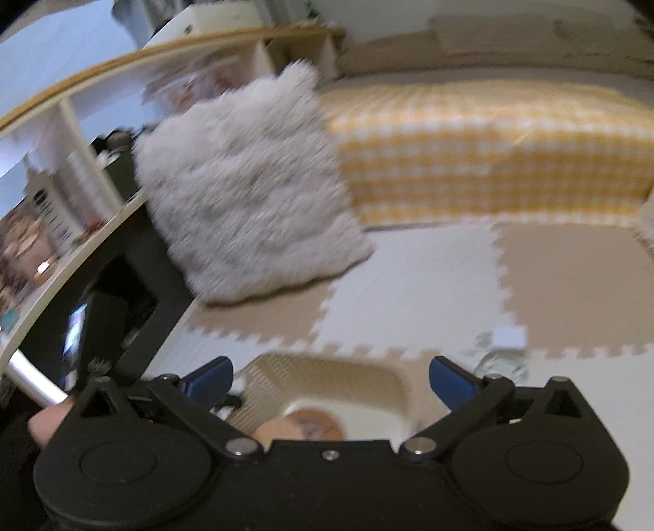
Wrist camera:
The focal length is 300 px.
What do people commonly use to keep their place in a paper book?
A bookmark
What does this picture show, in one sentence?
A black gripper with blue-tipped fingers is held over a floor of beige and white interlocking mats, with a basket, a fluffy cushion, shelves and a yellow checked cloth in view.
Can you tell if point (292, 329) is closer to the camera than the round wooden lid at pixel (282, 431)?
no
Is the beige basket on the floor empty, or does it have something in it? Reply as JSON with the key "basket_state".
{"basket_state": "has something in it"}
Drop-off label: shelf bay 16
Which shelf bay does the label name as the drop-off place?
Shelf bay 16
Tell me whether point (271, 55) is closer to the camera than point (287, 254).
no
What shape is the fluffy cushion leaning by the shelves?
The fluffy cushion is roughly square.
